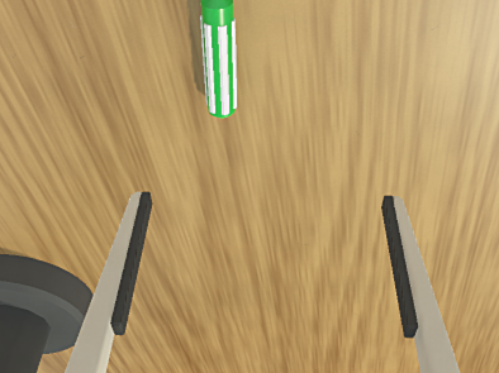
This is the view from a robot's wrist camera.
* **the screwdriver left-right relation to gripper:** Left.
* **the screwdriver depth value:** 192mm.
* **L/R of the surface at column 338, row 271 w.r.t. gripper:** Right.
* **the surface at column 338, row 271 range from camera:** 327mm.
